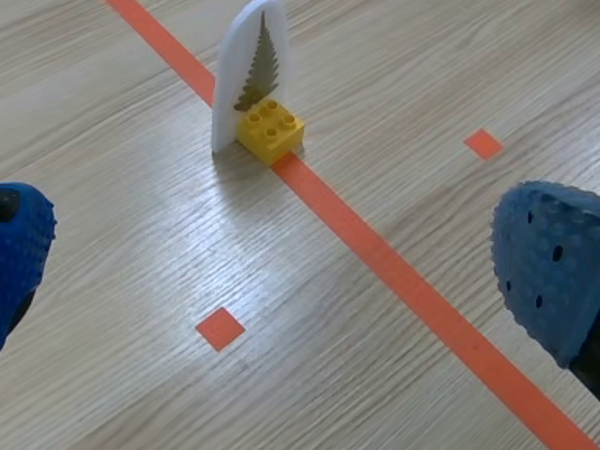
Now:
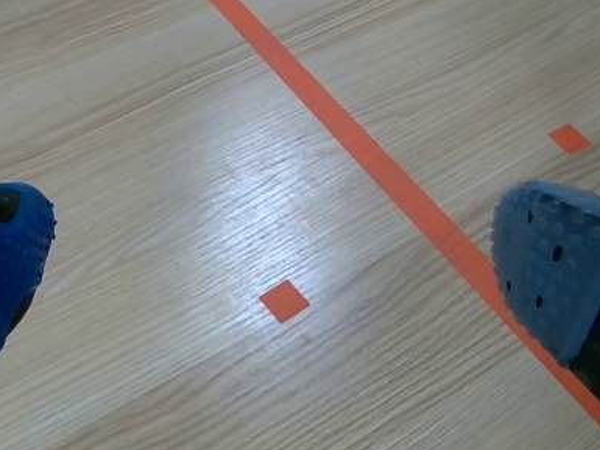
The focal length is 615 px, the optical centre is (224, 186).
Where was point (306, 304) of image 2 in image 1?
[241, 330]
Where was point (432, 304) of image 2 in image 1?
[362, 319]
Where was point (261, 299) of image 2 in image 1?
[197, 329]
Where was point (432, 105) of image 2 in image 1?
[354, 120]
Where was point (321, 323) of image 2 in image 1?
[257, 347]
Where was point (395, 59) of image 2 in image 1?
[316, 77]
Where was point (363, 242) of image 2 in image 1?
[294, 262]
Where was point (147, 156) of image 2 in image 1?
[77, 192]
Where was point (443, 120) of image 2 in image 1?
[365, 135]
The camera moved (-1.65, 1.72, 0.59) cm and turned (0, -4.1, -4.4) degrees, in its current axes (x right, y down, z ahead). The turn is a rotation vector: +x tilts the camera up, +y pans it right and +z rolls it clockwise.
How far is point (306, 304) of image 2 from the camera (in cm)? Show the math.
Same point in image 1: (241, 330)
Lens distortion: small
Corrected for the turn = (241, 330) rotated by (0, 4.1, 4.4) degrees = (274, 333)
Disparity in x = 274 - 306 = -32 px
Pixels from centre = 274 - 224 = 50 px
Depth = (focal length * move right - pixels from centre * move ahead) / disparity = (615 * (-1.65) - 50 * 0.59) / (-32) = (-1014.75 - 29.5) / (-32) = -1044.25 / (-32) = 32.6 cm
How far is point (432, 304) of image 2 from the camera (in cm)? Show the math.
Same point in image 1: (362, 319)
Lens distortion: small
Corrected for the turn = (362, 319) rotated by (0, 4.1, 4.4) degrees = (398, 334)
Disparity in x = 398 - 432 = -34 px
Pixels from centre = 398 - 224 = 174 px
Depth = (focal length * move right - pixels from centre * move ahead) / disparity = (615 * (-1.65) - 174 * 0.59) / (-34) = (-1014.75 - 102.66) / (-34) = -1117.41 / (-34) = 32.9 cm
